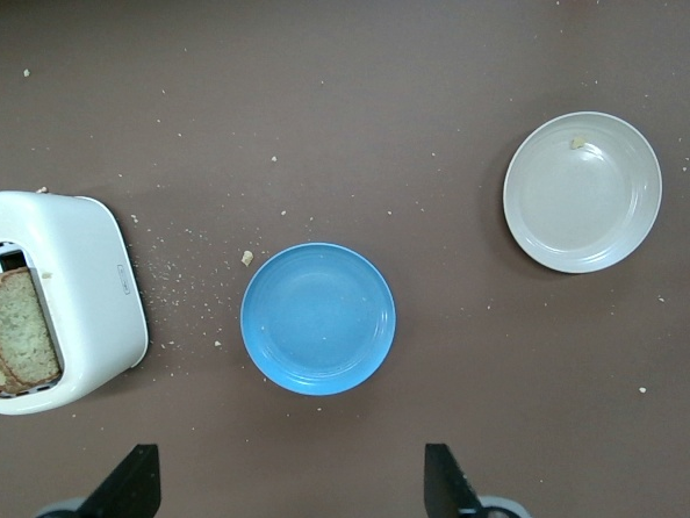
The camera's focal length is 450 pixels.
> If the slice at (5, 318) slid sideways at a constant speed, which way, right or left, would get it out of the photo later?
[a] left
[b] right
b
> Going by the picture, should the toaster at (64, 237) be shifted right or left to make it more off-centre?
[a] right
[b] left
b
